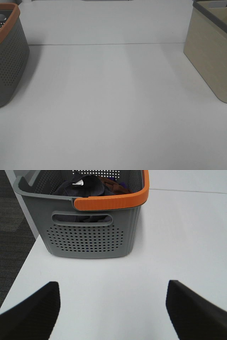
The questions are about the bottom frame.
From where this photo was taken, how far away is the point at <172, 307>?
0.112 m
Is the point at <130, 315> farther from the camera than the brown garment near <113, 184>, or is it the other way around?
the brown garment near <113, 184>
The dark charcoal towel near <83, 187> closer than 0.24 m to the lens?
nope
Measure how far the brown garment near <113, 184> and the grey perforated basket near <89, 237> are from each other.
0.268 m
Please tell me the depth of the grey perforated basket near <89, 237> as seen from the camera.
0.390 m
